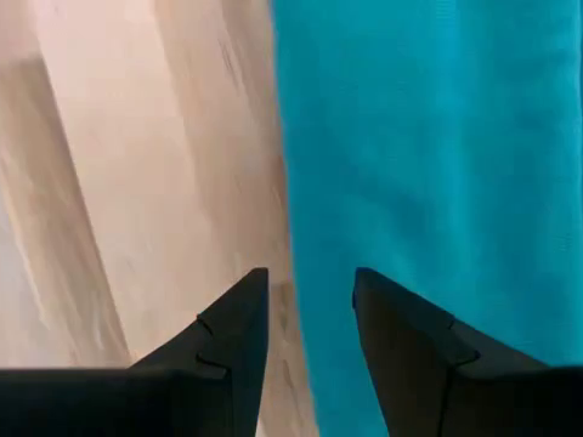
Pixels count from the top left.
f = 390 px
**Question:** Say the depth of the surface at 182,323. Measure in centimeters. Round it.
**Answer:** 16 cm

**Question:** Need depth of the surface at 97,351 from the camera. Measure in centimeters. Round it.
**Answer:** 16 cm

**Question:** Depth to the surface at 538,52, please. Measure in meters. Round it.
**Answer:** 0.14 m

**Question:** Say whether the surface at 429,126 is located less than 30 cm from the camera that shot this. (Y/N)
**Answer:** Y

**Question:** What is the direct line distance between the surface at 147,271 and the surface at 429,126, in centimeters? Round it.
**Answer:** 12 cm

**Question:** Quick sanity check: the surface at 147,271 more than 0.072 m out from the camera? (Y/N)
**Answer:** Y

